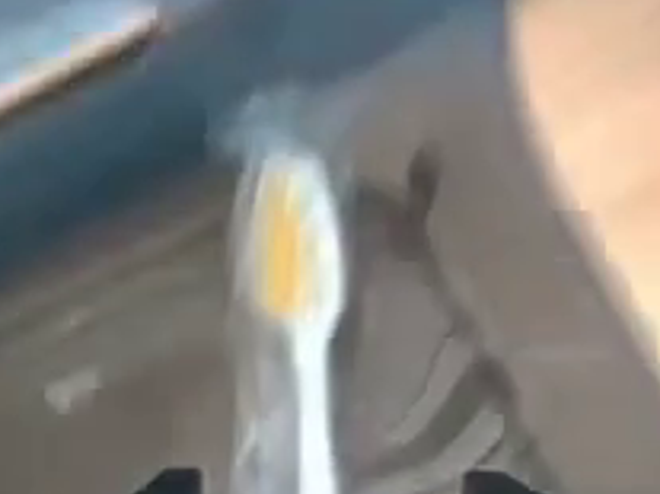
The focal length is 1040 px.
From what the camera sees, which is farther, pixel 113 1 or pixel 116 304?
pixel 116 304

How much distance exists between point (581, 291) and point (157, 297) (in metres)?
0.079

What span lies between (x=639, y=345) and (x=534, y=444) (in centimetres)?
2.7

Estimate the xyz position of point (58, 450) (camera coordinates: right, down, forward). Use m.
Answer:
(-0.051, 0.038, 0.188)

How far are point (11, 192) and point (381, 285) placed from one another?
0.229 ft

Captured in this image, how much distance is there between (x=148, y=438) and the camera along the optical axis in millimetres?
187

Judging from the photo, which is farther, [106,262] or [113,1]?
[106,262]

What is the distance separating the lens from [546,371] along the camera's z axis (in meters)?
0.191

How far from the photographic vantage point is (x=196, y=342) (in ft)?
0.632

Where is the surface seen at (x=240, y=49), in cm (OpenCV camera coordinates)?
(-1.4, -3.0, 16.0)

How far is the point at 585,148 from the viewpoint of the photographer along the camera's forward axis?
0.676 feet

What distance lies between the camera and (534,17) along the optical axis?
0.712ft

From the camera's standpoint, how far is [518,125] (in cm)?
20.7

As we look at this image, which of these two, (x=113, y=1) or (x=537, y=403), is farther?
(x=537, y=403)

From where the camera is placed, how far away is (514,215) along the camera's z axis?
20.1 centimetres

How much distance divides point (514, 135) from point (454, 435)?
0.198 feet

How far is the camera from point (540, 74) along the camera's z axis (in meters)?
0.212

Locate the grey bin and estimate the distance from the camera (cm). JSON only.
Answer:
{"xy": [1, 326], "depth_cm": 19.6}
